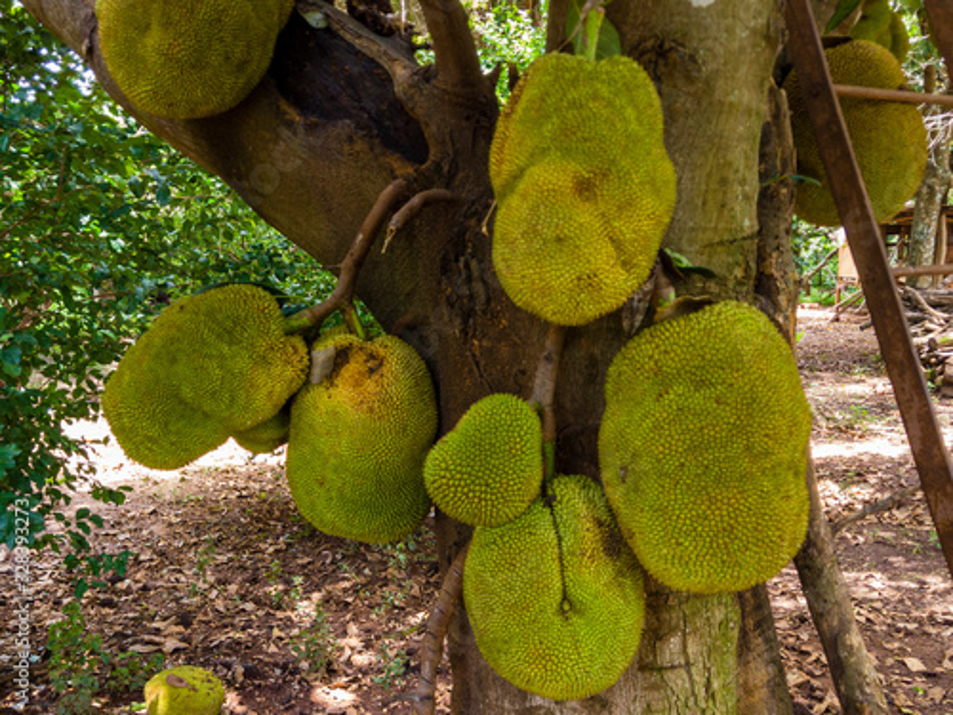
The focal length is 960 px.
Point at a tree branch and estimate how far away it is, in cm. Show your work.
Pixel: (351, 260)
Opposite edges: (300, 330), (403, 180)
Size in the image = sqrt((403 - 300)^2 + (330 - 180)^2) = 182 px
Real size: about 29.9 cm
Distance = focal length * real size / size in the image = 960 * 29.9 / 182 = 157.7 cm
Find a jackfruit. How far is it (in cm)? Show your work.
Pixel: (706, 450)
Opposite edges: (702, 309), (713, 592)
Size in the image = sqrt((713 - 702)^2 + (592 - 309)^2) = 283 px
Real size: about 35.7 cm
Distance = focal length * real size / size in the image = 960 * 35.7 / 283 = 121.1 cm
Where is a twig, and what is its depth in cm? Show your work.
Pixel: (549, 393)
Opposite edges: (547, 477), (551, 325)
Size in the image = sqrt((551 - 547)^2 + (477 - 325)^2) = 152 px
Real size: about 21.7 cm
Distance = focal length * real size / size in the image = 960 * 21.7 / 152 = 137.1 cm
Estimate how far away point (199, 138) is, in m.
1.747
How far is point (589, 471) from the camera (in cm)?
138.4
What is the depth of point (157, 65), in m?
1.552
